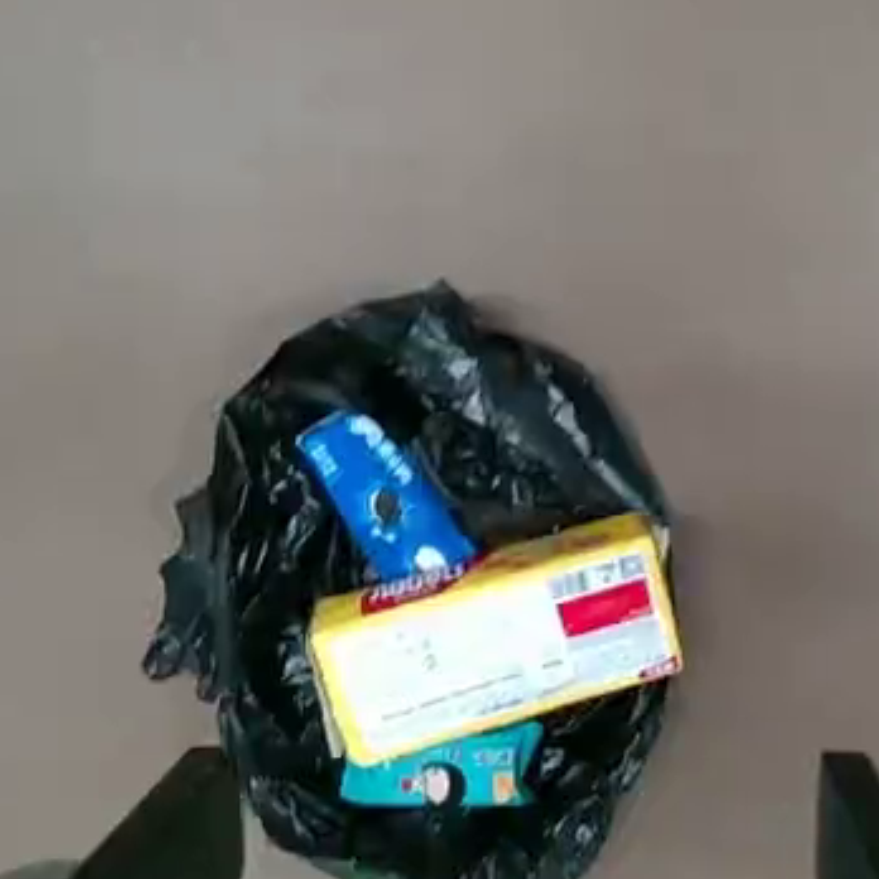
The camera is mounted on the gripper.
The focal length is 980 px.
Is it an upward or downward move in the gripper's image to point at the bag near (514,428)? Answer in JSON.
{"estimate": "up"}

tcp to the yellow box near (440,655) along the approach axis, how far
[centimeters] Answer in JSON.
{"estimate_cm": 38.7}

Test item: indicate whether the yellow box near (440,655) is located left or right of the gripper. Answer in JSON.
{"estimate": "left"}

How far do the fingertips need to slide left or right to match up with the bag near (514,428) (centimeters)? Answer in JSON. Count right as positive.
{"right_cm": -3.9}

How much farther forward along the gripper's axis is the bag near (514,428) than the fingertips (centimeters)? Answer in JSON.
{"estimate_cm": 38.9}

